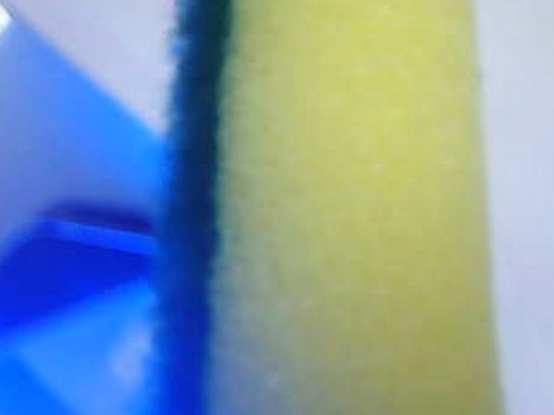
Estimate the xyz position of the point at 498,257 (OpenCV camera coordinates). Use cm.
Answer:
(6.6, 1.5, 24.0)

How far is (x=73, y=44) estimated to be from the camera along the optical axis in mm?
275

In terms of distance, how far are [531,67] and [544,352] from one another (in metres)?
0.085

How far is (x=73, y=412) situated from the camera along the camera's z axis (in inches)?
13.86

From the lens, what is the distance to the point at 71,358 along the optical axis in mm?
379

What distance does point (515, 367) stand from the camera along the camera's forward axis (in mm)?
242

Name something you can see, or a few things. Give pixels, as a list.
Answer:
- sponge (350,208)

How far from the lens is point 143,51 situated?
26.8cm

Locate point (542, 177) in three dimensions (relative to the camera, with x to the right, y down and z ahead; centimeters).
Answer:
(7.8, -0.8, 23.4)

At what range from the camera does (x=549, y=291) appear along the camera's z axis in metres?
0.237

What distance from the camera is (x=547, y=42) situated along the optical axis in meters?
0.230

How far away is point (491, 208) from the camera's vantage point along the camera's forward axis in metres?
0.239
